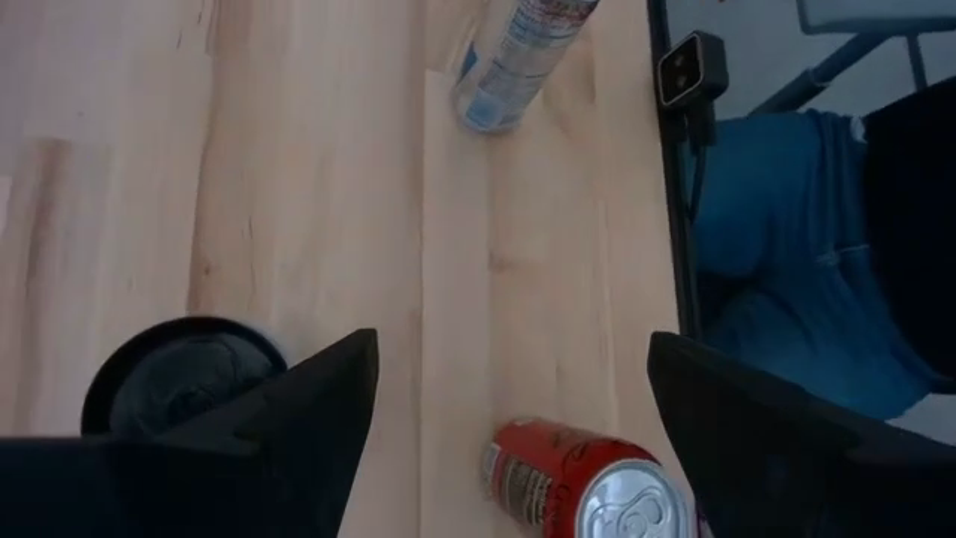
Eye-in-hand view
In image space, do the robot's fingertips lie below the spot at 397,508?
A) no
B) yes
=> A
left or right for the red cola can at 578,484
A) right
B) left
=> A
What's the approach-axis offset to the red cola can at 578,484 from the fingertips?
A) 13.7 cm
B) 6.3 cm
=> B
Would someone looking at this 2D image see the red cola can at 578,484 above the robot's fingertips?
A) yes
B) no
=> B
